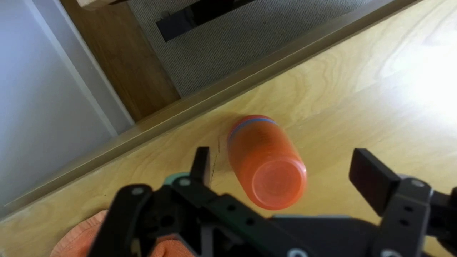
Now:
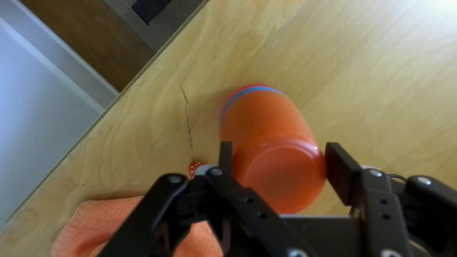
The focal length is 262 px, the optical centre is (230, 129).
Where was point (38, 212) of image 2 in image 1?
[53, 209]
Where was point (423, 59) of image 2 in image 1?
[398, 168]
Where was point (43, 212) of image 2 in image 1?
[58, 210]
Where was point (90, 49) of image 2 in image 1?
[100, 43]
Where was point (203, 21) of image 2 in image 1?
[252, 96]
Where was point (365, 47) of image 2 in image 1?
hidden
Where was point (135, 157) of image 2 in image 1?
[160, 183]
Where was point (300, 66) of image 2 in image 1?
[313, 149]
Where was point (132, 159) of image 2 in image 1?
[157, 184]
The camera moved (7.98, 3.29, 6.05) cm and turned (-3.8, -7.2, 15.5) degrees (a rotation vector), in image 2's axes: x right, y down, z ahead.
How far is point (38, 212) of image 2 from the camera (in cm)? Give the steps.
Match in image 1: (53, 209)
Lens distortion: small
Without the rotation = (53, 209) rotated by (3.8, 7.2, -15.5) degrees = (123, 222)
Parallax in x = 123 - 38 = 85 px
Pixels from centre = 123 - 230 = -107 px
Depth = (focal length × move right - pixels from centre × move ahead) / parallax = (262 × 7.98 - (-107) × 6.05) / 85 = (2090.76 - (-647.35)) / 85 = 2738.11 / 85 = 32.2 cm
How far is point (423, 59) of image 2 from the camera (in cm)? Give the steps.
Match in image 1: (398, 168)
Lens distortion: small
Without the rotation = (398, 168) rotated by (3.8, 7.2, -15.5) degrees = (451, 98)
Parallax in y = 98 - 59 = 39 px
Pixels from centre = 98 - 129 = -31 px
Depth = (focal length × move down - pixels from centre × move ahead) / parallax = (262 × 3.29 - (-31) × 6.05) / 39 = (861.98 - (-187.55)) / 39 = 1049.53 / 39 = 26.9 cm
